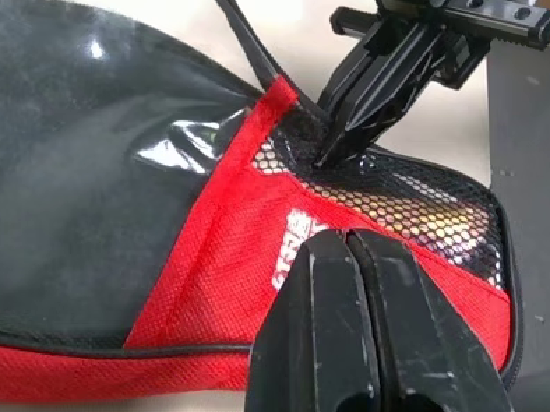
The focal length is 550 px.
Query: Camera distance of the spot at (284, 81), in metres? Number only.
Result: 0.226
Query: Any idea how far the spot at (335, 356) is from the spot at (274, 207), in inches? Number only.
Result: 5.8
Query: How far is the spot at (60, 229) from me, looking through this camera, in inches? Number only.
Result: 7.1
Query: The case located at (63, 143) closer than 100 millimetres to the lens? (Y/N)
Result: N
